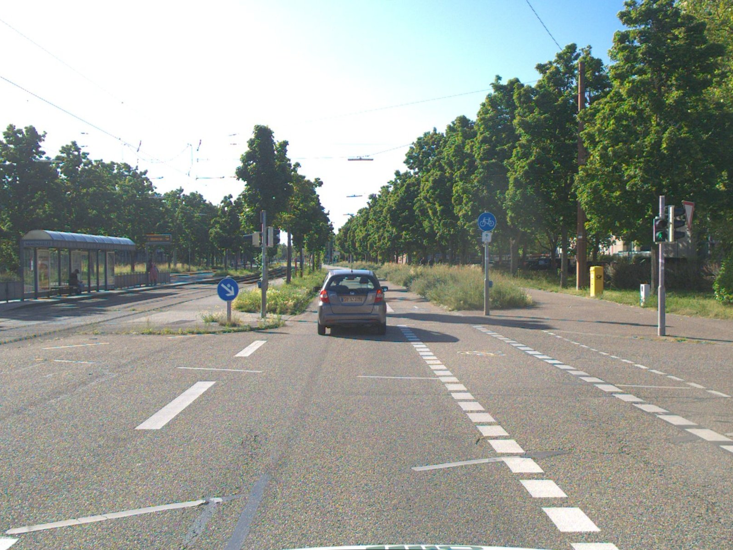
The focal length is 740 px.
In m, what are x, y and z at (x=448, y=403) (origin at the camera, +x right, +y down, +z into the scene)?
(0.97, 1.44, 8.71)

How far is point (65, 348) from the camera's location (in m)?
14.7

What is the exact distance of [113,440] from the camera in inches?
272

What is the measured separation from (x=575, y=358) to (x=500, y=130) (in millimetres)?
38350

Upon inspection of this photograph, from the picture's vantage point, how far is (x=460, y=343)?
15.7 metres

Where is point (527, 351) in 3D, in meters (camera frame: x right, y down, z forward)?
(3.07, 1.39, 14.01)

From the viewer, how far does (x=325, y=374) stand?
11069 mm

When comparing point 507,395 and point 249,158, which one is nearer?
point 507,395

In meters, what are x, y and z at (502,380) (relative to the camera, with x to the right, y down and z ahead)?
(1.95, 1.43, 10.52)

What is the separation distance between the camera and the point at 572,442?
6.69 meters

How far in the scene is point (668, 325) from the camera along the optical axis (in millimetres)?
19880

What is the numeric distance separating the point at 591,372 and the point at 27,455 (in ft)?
26.0

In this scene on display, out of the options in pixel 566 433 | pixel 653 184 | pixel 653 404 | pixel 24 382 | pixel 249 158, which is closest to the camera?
pixel 566 433

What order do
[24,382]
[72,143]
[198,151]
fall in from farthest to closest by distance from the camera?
[72,143]
[198,151]
[24,382]

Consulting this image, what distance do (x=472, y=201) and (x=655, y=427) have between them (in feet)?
140

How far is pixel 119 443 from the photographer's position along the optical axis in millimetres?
6847

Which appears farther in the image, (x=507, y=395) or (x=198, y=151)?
(x=198, y=151)

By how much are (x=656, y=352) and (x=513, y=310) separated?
10658 mm

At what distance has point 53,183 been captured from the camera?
6238 cm

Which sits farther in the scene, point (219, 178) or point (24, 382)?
point (219, 178)

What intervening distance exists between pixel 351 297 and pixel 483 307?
10.2 m

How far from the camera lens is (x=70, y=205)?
74.0m

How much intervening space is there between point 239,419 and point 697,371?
7516 millimetres
